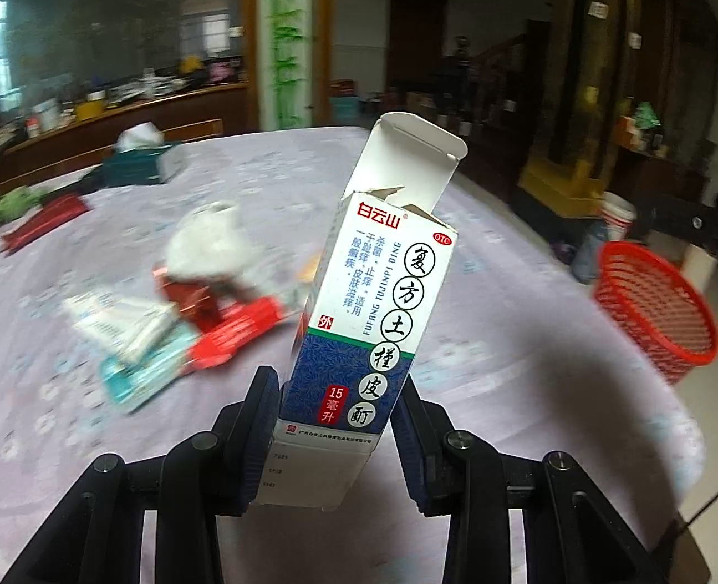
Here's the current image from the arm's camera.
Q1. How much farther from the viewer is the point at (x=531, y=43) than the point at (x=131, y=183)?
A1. 183.5 cm

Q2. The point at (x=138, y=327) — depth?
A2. 18.8 cm

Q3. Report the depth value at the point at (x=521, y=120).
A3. 264.4 cm

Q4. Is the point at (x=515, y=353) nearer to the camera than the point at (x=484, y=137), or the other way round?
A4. the point at (x=515, y=353)

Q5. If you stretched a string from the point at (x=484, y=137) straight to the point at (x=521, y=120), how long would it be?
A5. 42.1 cm

